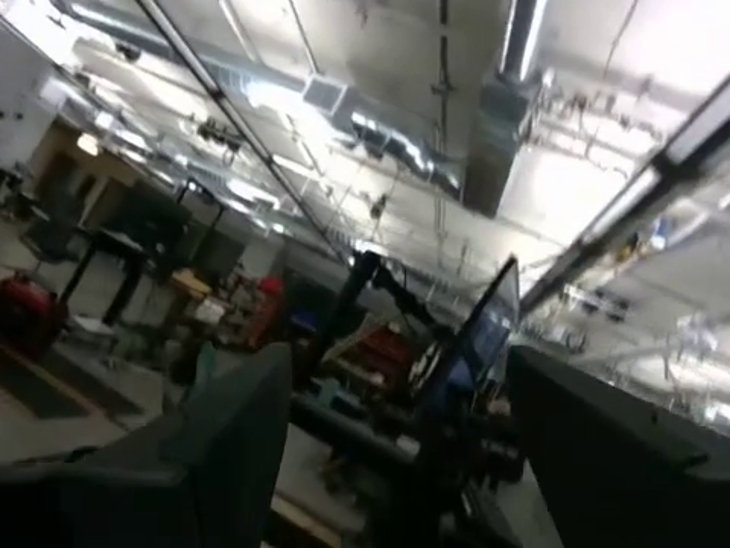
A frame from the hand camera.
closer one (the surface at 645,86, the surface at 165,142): The surface at 645,86.
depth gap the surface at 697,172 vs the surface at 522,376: 8.6 ft.
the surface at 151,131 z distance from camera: 15.4 ft.
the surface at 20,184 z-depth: 14.2 ft.
